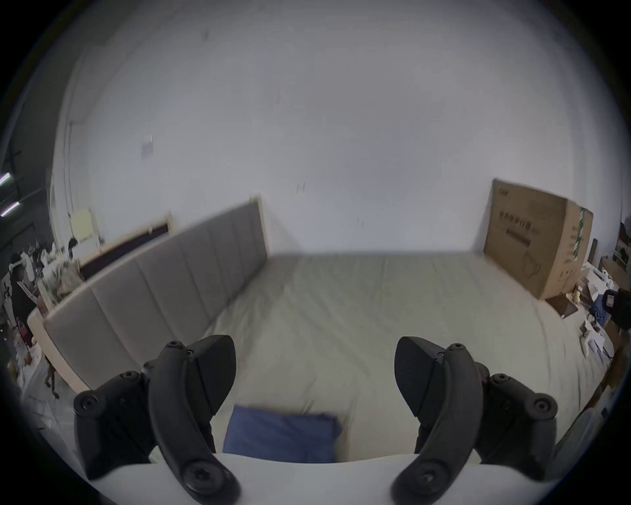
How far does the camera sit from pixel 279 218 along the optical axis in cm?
113.2

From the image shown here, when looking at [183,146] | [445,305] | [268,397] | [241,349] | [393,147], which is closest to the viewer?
[268,397]

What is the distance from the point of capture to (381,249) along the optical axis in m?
1.112

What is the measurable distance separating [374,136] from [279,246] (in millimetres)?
879

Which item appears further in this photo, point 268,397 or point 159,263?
point 159,263

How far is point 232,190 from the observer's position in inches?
43.15

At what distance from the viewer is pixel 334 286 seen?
80.3cm

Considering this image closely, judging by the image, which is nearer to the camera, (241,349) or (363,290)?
(241,349)

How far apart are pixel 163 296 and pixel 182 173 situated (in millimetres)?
1127

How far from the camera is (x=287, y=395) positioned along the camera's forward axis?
1.228 feet

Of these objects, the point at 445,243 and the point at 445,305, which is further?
the point at 445,243

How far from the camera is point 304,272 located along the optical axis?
0.950 m

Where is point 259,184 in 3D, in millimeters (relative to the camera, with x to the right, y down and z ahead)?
(-344, -418, 1060)

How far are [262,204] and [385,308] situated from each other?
0.906 metres

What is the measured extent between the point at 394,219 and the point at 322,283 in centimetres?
57.8

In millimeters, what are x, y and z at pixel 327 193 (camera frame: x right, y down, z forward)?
(68, -339, 1029)

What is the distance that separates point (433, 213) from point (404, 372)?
1.148 metres

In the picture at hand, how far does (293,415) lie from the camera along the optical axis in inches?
12.68

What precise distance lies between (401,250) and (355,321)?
68.0cm

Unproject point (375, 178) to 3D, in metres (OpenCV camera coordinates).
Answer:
(0.332, -0.417, 0.950)

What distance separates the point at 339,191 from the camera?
101.4 cm

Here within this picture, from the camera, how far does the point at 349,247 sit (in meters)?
1.140

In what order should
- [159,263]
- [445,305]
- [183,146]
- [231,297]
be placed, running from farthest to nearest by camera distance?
[183,146] > [231,297] > [445,305] > [159,263]
